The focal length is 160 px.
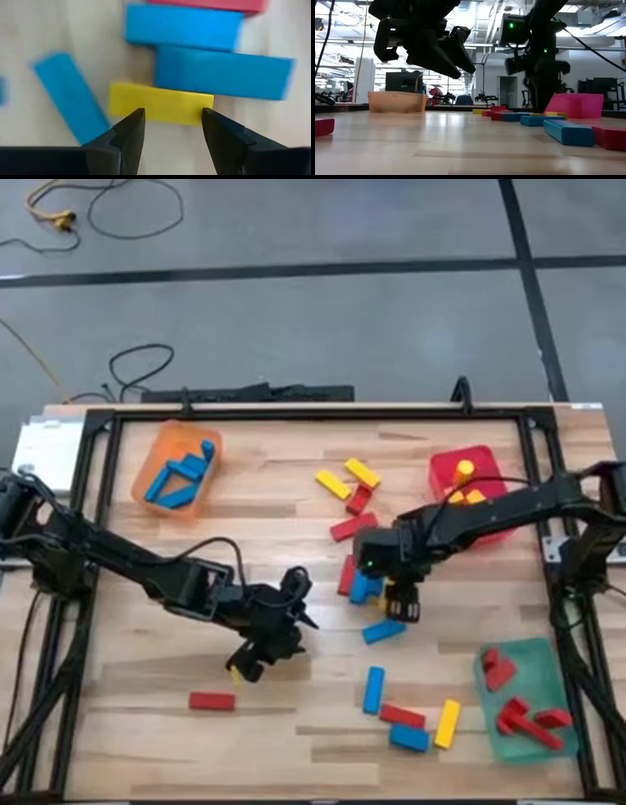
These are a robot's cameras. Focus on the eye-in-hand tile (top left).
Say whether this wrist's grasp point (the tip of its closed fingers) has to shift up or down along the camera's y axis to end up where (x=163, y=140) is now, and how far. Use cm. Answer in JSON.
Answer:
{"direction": "down", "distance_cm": 2.6}

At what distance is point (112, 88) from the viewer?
11.1 cm

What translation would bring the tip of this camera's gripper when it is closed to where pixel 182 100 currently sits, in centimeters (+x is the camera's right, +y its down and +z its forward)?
(0.6, -1.0, 0.1)

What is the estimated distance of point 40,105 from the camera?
13.6cm

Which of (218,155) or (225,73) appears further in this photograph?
(225,73)

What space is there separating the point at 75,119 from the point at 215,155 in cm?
10.2

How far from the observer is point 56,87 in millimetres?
117

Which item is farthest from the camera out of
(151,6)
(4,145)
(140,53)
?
(4,145)

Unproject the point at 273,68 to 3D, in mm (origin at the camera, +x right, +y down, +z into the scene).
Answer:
(76, -13, 103)

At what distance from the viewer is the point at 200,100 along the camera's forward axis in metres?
0.109

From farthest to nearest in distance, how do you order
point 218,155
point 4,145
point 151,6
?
point 4,145, point 151,6, point 218,155

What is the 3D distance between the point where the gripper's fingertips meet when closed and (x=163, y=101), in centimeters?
1.2

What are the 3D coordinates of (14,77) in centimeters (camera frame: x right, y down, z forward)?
(-12.3, -0.9, 13.3)

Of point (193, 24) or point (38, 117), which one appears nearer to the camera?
point (193, 24)

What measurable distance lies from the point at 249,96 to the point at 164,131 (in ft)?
0.230

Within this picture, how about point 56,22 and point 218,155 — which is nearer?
point 218,155

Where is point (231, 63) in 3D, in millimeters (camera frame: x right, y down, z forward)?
(48, -16, 105)

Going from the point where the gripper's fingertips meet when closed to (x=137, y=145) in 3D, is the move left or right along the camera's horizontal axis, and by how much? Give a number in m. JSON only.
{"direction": "left", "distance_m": 0.022}

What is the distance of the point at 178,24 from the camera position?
0.103 m

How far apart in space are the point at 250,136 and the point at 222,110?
6.1 centimetres

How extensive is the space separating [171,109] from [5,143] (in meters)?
0.159

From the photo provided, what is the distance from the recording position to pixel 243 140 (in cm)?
6.3

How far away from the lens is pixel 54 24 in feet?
0.401

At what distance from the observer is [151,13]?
0.337 ft

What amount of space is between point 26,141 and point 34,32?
9.9 cm

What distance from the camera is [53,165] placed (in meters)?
0.036

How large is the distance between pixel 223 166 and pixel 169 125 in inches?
2.34
